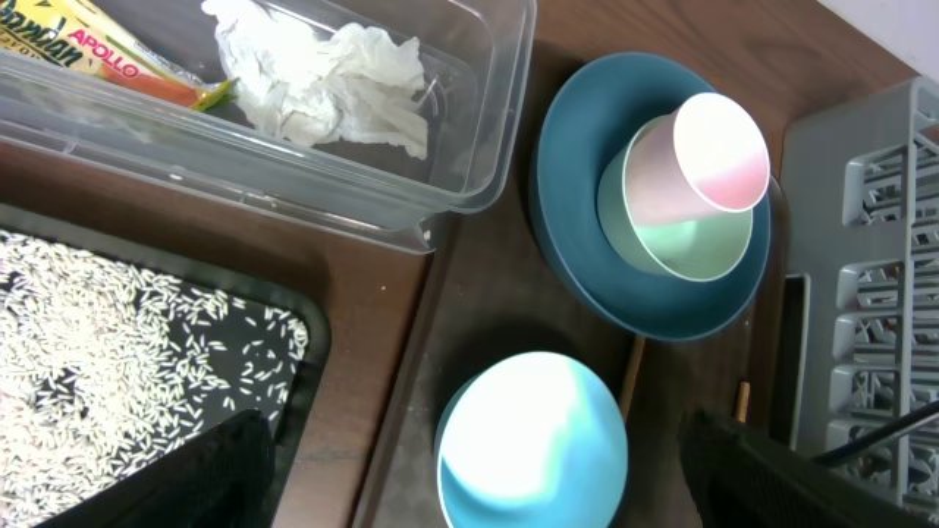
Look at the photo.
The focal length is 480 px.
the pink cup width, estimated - 9 centimetres.
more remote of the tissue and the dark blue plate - The dark blue plate.
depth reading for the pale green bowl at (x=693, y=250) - 34 centimetres.
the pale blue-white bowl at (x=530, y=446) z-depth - 31 centimetres.
